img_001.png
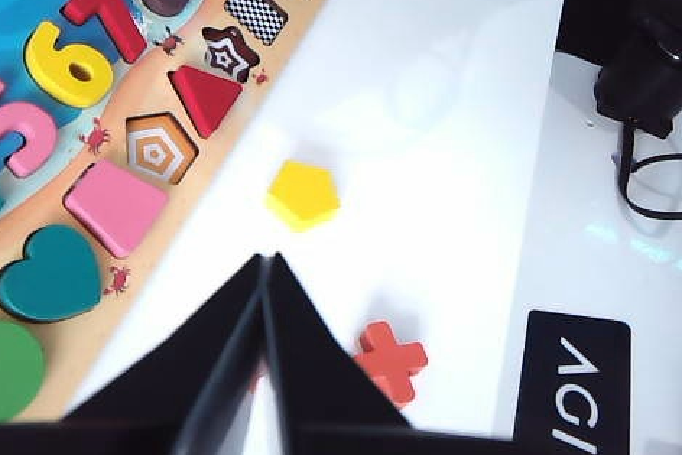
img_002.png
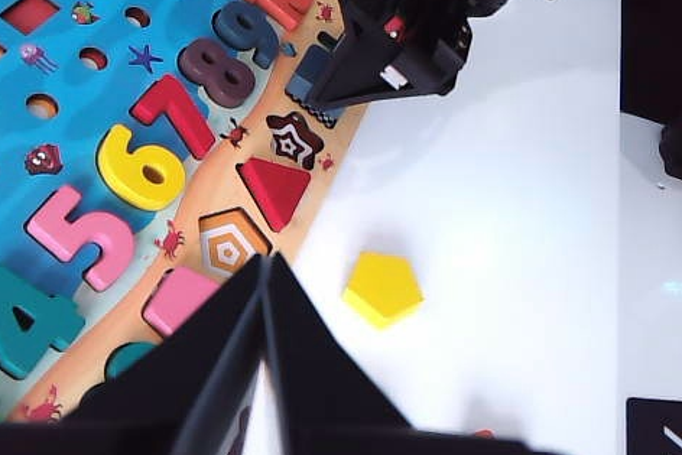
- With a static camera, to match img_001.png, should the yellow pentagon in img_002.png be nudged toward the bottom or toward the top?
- toward the top
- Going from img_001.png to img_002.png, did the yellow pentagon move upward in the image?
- no
